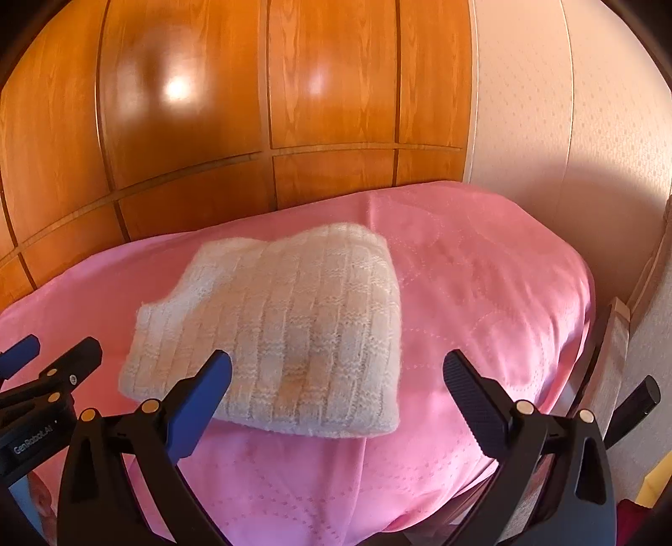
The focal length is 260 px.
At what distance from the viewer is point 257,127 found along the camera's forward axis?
0.491 metres

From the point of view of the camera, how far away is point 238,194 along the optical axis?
564 millimetres

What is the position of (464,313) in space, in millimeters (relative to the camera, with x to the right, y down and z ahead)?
(166, 43, 302)

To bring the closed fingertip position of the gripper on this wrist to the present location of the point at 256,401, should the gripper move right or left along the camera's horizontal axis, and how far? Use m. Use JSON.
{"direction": "left", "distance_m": 0.053}

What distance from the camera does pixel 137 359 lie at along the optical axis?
151 mm

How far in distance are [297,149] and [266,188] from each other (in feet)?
0.397

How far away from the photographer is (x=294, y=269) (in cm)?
23.0

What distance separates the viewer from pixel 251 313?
0.625 ft

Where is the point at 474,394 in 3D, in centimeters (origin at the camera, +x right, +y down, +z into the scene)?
(4.9, 4.0, 7.6)

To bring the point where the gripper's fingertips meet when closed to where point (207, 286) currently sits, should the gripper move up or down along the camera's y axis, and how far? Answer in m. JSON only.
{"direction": "up", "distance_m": 0.030}

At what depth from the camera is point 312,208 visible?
56.1 centimetres

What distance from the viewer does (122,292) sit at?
335 millimetres

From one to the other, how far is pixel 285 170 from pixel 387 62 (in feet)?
1.381

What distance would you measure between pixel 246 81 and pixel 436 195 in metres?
0.548

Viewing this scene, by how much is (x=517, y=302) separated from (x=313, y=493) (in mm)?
357

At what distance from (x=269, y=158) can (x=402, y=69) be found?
460 mm

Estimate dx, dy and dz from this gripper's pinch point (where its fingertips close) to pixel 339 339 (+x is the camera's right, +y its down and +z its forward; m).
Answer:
(0.002, 0.004, 0.043)

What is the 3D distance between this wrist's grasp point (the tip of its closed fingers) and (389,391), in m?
0.059

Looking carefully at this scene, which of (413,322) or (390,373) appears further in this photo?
(413,322)

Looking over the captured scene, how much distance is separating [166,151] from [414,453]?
0.656 m

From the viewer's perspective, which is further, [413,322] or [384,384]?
[413,322]

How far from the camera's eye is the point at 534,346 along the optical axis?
0.857 ft

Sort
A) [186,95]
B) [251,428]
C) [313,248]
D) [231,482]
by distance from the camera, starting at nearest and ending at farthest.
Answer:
[231,482]
[251,428]
[313,248]
[186,95]

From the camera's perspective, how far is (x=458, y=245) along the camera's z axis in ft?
1.455

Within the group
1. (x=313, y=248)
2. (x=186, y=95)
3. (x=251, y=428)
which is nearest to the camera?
(x=251, y=428)

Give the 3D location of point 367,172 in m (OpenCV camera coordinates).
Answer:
(0.090, -0.303, 0.687)

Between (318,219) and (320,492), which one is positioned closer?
(320,492)
